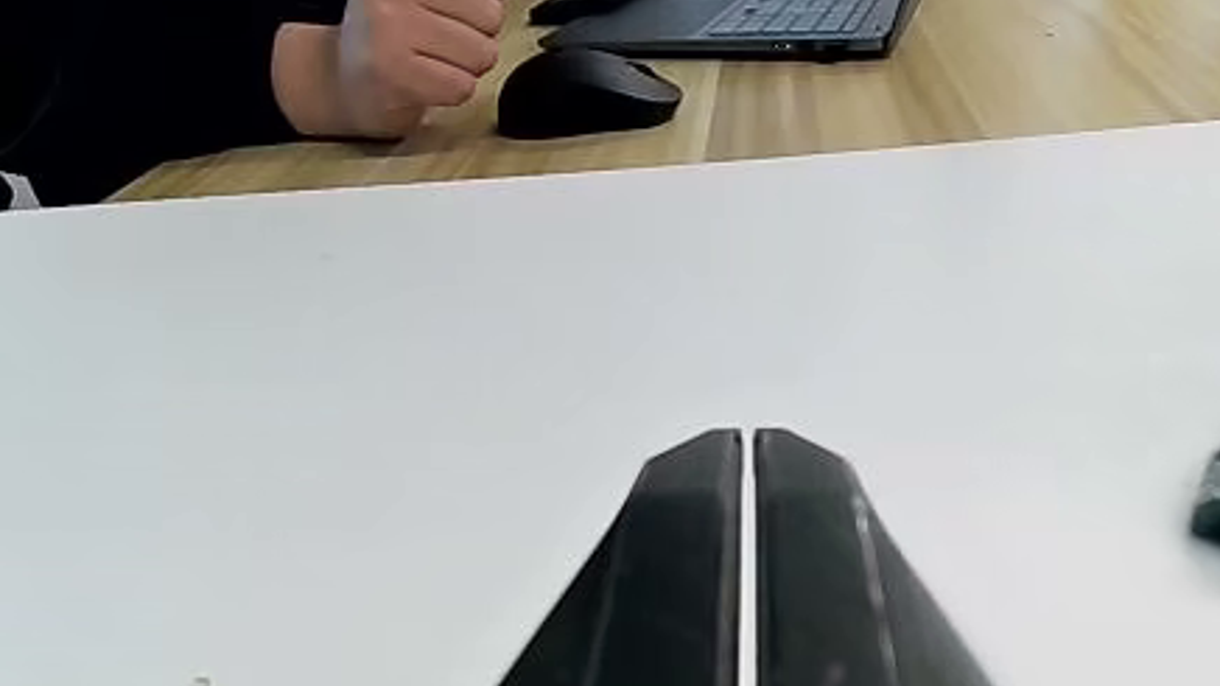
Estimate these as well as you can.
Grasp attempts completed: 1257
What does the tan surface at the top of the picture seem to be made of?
It looks like wood, or something with a wood-grain finish.
What gripper opening do I need for the mouse at column 591, row 93? Tell me briefly.
About 4.3 cm across.
Looking at this picture, how long is the mouse at column 591, row 93? Tell me briefly.
8.8 cm end to end.
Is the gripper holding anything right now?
No, its two jaws are nearly closed with nothing between them.
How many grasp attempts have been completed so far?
1257 grasp attempts have been completed.
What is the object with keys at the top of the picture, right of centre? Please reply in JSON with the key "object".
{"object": "laptop"}
